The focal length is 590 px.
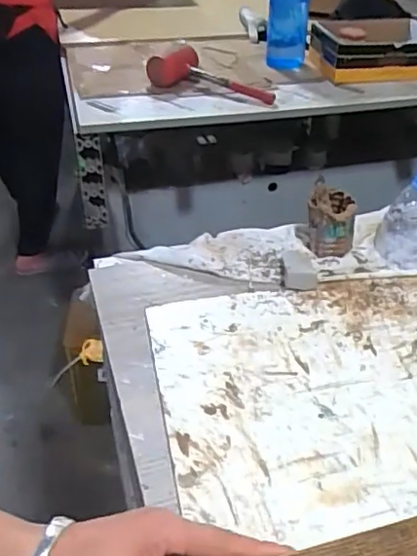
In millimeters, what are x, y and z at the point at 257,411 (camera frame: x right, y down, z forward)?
(49, 131, 591)

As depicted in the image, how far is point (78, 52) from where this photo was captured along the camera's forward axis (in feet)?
6.067

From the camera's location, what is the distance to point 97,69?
1679 millimetres

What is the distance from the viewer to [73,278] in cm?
233.0

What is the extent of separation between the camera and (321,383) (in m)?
0.617

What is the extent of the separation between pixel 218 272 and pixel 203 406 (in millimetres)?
228

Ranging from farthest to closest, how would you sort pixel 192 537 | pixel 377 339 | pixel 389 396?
pixel 377 339 > pixel 389 396 > pixel 192 537

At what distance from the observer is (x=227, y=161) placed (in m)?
1.868

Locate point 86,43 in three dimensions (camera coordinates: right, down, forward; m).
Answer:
(-0.381, -0.733, 1.833)

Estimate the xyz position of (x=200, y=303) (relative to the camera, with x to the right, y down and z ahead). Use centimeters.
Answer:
(-1.0, 3.0, 72.6)

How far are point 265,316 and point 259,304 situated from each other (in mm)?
24

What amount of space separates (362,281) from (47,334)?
1645 mm

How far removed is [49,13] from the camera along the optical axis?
1.915 metres

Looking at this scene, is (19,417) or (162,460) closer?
(162,460)

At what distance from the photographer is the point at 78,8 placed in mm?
2178

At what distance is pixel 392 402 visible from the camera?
23.67 inches

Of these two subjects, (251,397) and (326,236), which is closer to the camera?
(251,397)

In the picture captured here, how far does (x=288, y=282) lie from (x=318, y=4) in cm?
167.7

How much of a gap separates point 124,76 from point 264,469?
1.300m

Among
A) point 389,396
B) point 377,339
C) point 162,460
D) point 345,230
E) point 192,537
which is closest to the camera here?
point 192,537

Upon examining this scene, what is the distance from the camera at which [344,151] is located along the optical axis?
1844mm

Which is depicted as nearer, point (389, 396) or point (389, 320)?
point (389, 396)

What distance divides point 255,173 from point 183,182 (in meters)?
0.239
